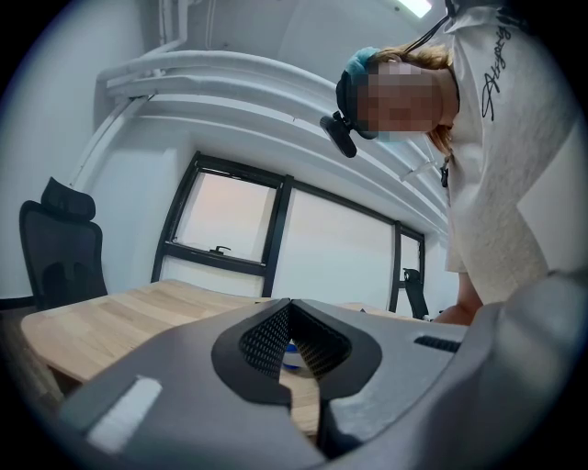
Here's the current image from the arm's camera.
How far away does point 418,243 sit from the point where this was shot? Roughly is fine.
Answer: ~1.95 m
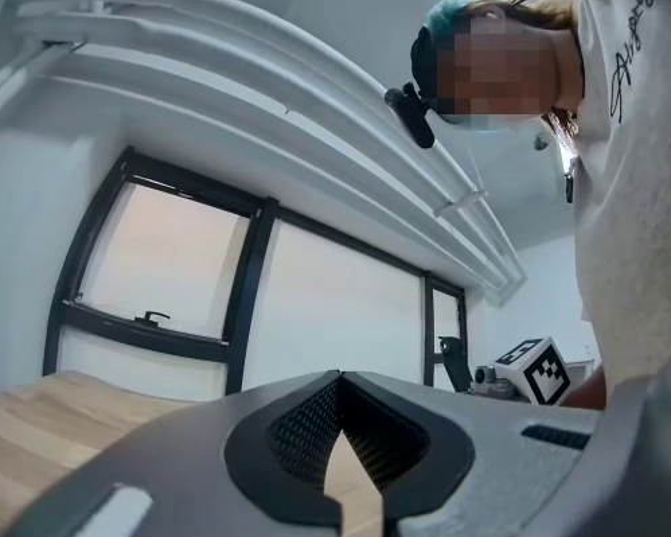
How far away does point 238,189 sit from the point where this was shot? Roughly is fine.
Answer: ~1.12 m
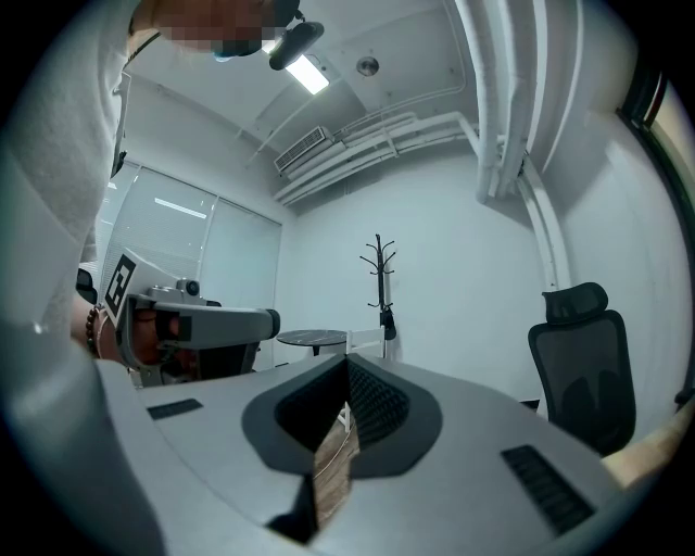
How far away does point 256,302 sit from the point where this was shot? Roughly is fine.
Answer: ~2.16 m
